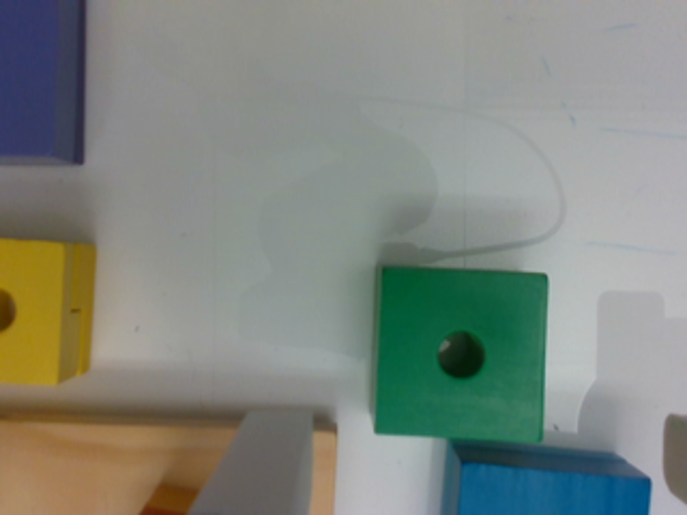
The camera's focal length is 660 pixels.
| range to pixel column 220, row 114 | 26.2 centimeters |
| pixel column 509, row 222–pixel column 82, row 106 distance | 17.5 centimeters |
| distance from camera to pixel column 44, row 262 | 23.1 centimeters |
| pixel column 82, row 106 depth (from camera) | 25.9 centimeters |
